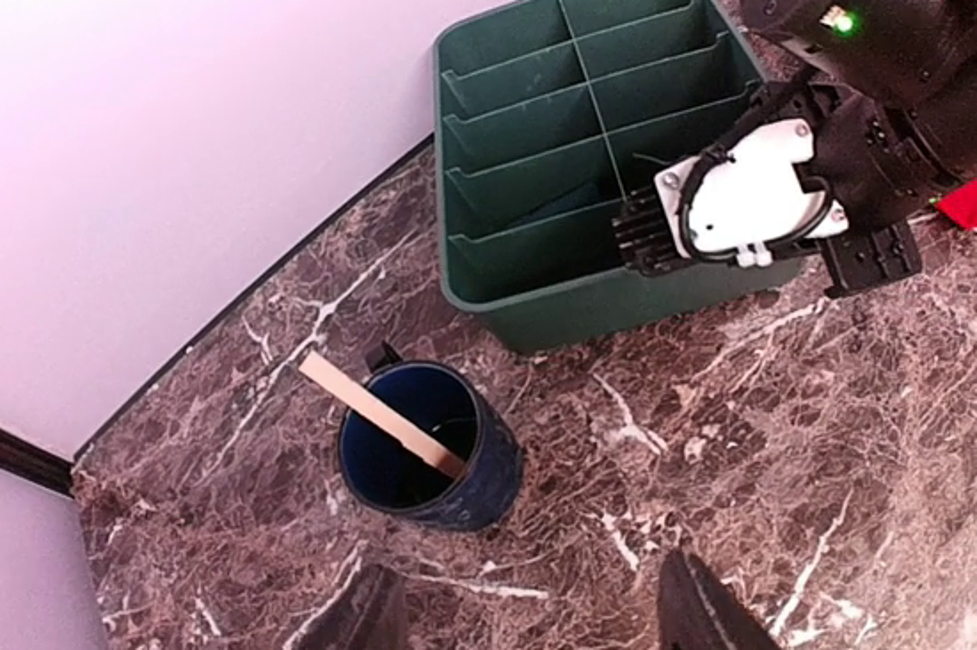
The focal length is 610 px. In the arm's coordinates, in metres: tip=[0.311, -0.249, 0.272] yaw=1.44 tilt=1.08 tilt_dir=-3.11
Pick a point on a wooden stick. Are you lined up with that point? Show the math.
Wooden stick: at (317, 368)
Going straight down, the gripper lands at: (671, 623)
Gap right in the image ≈ -0.169 m
Gap up in the image ≈ 0.137 m
Image right, in the arm's axes = (cos(yaw), sin(yaw)) = (cos(1.44), sin(1.44)) = (0.130, 0.991)
Image up, in the arm's axes = (-sin(yaw), cos(yaw)) = (-0.991, 0.130)
Move = gap right * image right + gap up * image up = -0.169 * (0.130, 0.991) + 0.137 * (-0.991, 0.130) = (-0.158, -0.150) m
Target = tip + move = (0.311, -0.249) + (-0.158, -0.150) = (0.153, -0.399) m
Length of the move = sqrt((-0.158)^2 + (-0.150)^2) = 0.218 m
Lined up (within 0.02 m)? 0.218 >= 0.02, so no
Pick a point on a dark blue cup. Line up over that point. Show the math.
Dark blue cup: at (388, 480)
Going straight down, the gripper lands at: (671, 623)
Gap right in the image ≈ -0.153 m
Gap up in the image ≈ 0.089 m
Image right, in the arm's axes = (cos(yaw), sin(yaw)) = (cos(1.44), sin(1.44)) = (0.130, 0.991)
Image up, in the arm's axes = (-sin(yaw), cos(yaw)) = (-0.991, 0.130)
Move = gap right * image right + gap up * image up = -0.153 * (0.130, 0.991) + 0.089 * (-0.991, 0.130) = (-0.108, -0.140) m
Target = tip + move = (0.311, -0.249) + (-0.108, -0.140) = (0.203, -0.389) m
Length of the move = sqrt((-0.108)^2 + (-0.140)^2) = 0.177 m
Lined up before the move (within 0.02 m)? 0.177 >= 0.02, so no
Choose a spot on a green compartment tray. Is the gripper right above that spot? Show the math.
Green compartment tray: at (645, 75)
Going straight down, the gripper lands at: (671, 623)
Gap right in the image ≈ 0.041 m, after correcting for the viewing angle (in raw pixels, the point is left of the landing spot)
Gap up in the image ≈ 0.361 m
Image right, in the arm's axes = (cos(yaw), sin(yaw)) = (cos(1.44), sin(1.44)) = (0.130, 0.991)
Image up, in the arm's axes = (-sin(yaw), cos(yaw)) = (-0.991, 0.130)
Move = gap right * image right + gap up * image up = 0.041 * (0.130, 0.991) + 0.361 * (-0.991, 0.130) = (-0.352, 0.088) m
Target = tip + move = (0.311, -0.249) + (-0.352, 0.088) = (-0.041, -0.161) m
Length of the move = sqrt((-0.352)^2 + 0.088^2) = 0.363 m
Lined up (within 0.02 m)? 0.363 >= 0.02, so no
